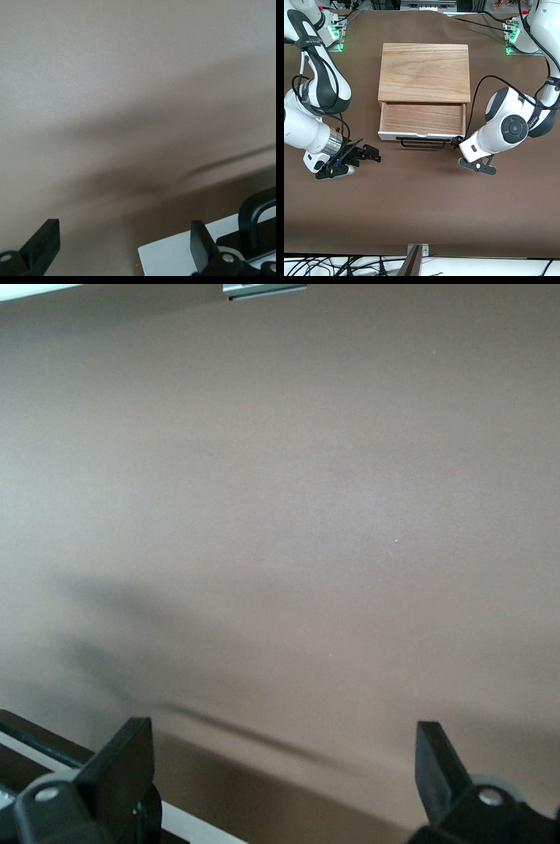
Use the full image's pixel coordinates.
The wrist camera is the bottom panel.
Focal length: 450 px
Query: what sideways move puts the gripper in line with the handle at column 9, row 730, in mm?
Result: 187 mm to the left, roughly.
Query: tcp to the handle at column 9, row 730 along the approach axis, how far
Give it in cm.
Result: 12.0 cm or so.
